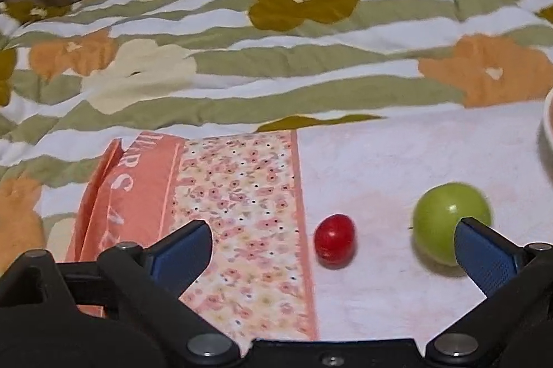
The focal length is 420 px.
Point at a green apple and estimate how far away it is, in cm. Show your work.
Pixel: (444, 204)
Edges: (421, 252), (475, 188)
Apparent size = √((475 - 421)² + (252 - 188)²) = 84 px
True size ≈ 5.6 cm
Depth = focal length · true size / apparent size = 420 · 5.6 / 84 = 28.0 cm
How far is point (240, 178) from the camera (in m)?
0.348
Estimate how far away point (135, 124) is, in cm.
71.2
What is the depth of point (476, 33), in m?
0.849
